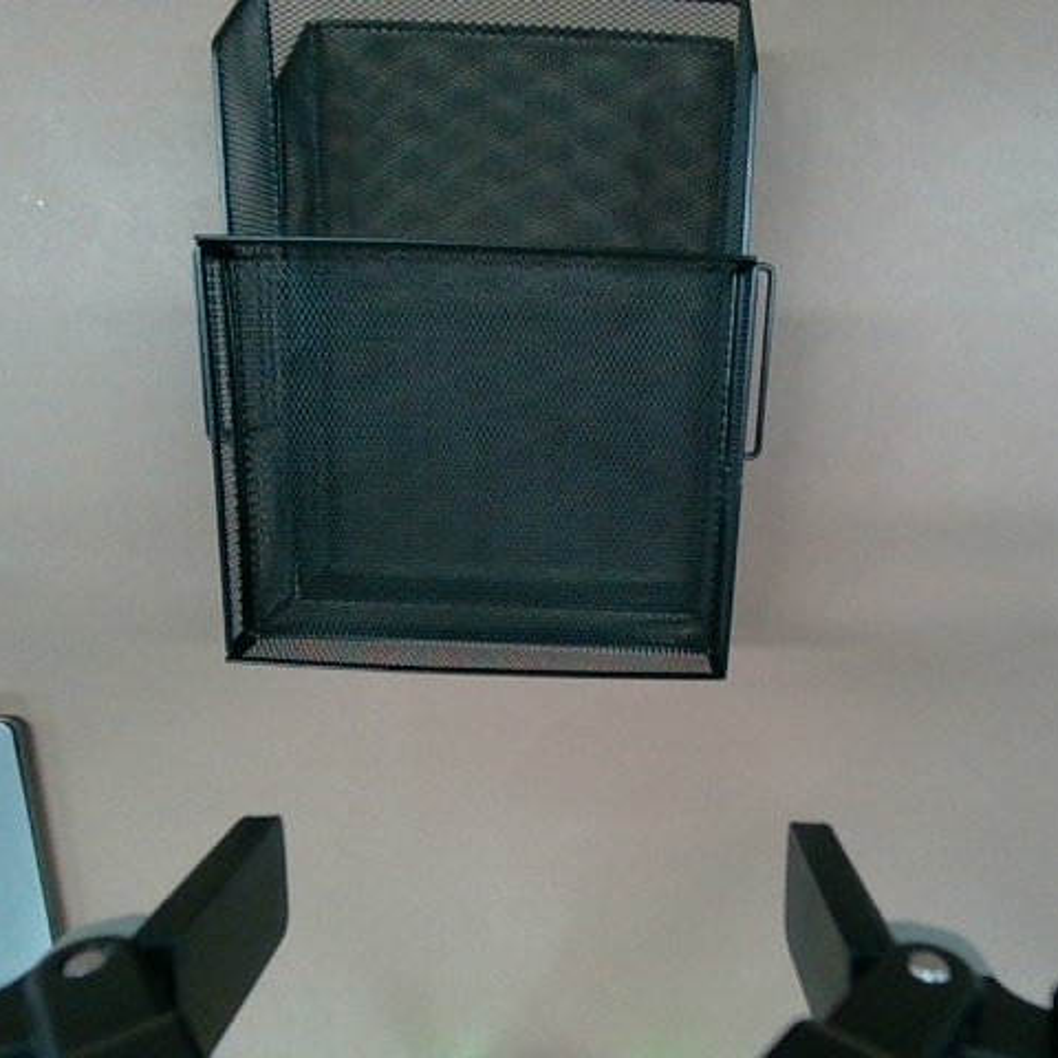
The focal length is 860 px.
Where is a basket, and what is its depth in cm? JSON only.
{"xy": [479, 285], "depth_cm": 51.2}
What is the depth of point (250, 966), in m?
0.135
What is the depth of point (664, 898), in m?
0.616
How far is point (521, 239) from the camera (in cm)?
51.5
